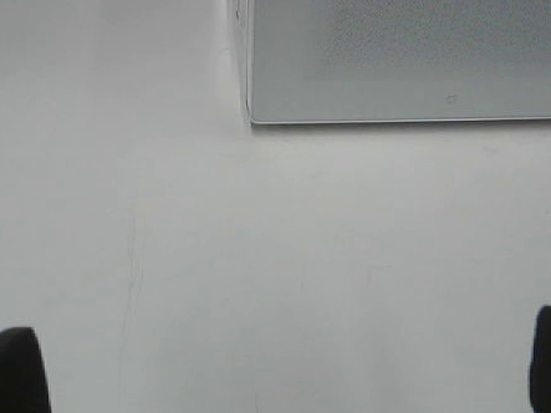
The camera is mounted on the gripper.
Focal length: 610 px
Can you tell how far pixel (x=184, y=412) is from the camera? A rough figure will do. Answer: The depth of pixel (x=184, y=412) is 37 cm.
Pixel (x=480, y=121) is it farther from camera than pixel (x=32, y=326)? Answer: Yes.
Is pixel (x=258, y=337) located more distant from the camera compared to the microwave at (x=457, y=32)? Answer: No.
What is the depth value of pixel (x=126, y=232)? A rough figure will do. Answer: From the lens, pixel (x=126, y=232) is about 46 cm away.
